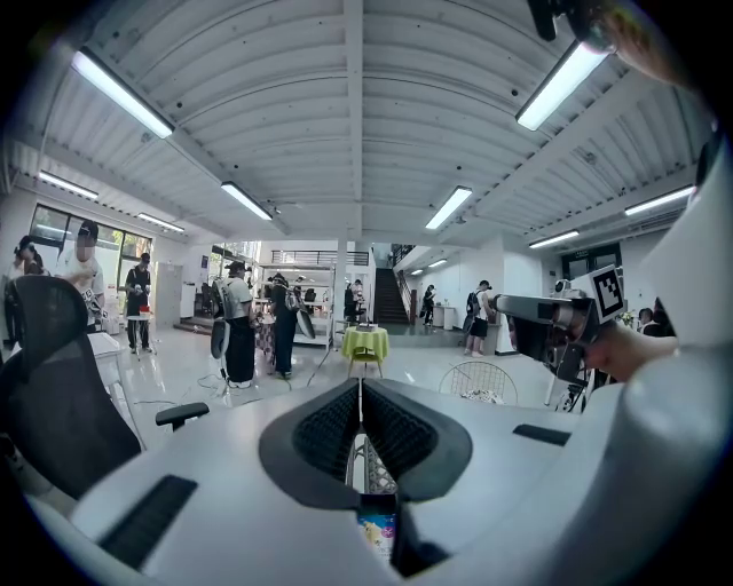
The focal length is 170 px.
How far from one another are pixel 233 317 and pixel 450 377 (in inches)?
118.55

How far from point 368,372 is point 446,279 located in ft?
12.795

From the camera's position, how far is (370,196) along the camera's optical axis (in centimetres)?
265.2

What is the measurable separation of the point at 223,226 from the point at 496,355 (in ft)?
23.366

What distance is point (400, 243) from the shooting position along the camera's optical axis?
4.098 m

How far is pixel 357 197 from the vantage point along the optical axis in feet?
8.019

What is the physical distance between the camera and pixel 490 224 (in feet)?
9.761

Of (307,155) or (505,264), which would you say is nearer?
(307,155)

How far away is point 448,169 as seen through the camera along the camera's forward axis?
1.831 metres

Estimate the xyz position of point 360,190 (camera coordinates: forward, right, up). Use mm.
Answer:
(2248, -22, 1461)

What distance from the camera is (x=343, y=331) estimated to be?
12.313ft

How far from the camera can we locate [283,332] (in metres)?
2.080

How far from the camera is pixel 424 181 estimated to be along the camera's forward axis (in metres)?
2.143

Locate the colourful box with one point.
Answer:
(376, 537)

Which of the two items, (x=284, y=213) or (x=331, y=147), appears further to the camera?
(x=284, y=213)

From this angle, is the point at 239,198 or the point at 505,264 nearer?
the point at 239,198

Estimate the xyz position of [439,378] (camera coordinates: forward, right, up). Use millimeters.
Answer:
(2358, 1182, -1304)

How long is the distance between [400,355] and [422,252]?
281.4 cm
